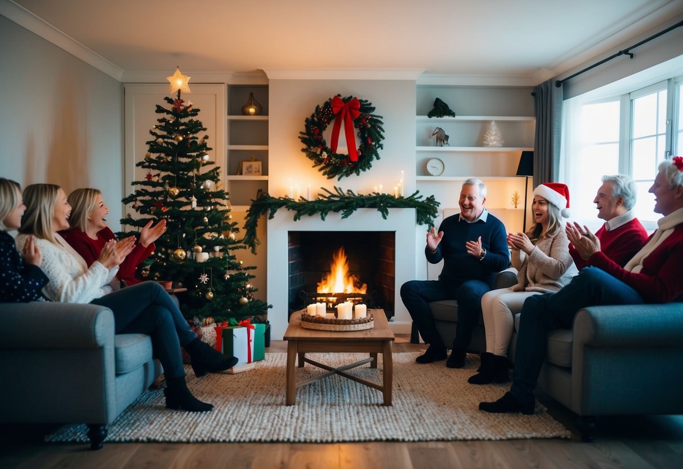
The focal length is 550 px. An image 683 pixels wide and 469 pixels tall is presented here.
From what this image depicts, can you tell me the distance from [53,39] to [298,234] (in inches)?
102

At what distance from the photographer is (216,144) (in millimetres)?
5238

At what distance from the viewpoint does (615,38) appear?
158 inches

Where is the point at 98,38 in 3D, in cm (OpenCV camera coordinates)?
(-184, -148, 417)

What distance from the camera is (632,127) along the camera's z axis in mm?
4578

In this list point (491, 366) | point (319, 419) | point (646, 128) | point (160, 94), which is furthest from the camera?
point (160, 94)

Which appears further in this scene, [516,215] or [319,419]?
[516,215]

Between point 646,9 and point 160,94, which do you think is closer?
point 646,9

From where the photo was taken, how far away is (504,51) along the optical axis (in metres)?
4.46

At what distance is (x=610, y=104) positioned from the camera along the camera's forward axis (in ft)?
15.7

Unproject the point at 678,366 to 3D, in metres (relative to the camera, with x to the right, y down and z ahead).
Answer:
(1.49, 0.58, 2.44)

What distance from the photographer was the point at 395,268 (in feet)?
16.6

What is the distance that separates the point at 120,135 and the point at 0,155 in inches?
70.5

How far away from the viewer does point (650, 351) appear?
244 cm

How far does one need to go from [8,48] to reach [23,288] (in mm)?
2068

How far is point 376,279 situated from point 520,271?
221 cm

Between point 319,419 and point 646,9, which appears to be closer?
point 319,419

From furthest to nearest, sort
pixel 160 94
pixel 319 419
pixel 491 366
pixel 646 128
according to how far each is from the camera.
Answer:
pixel 160 94, pixel 646 128, pixel 491 366, pixel 319 419

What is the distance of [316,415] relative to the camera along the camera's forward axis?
2.76 m

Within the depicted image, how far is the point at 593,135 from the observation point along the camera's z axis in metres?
4.91

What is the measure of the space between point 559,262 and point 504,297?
0.37 metres

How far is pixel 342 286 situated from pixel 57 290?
3.21 m

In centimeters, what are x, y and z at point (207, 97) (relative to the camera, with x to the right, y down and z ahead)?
(-127, -130, 523)
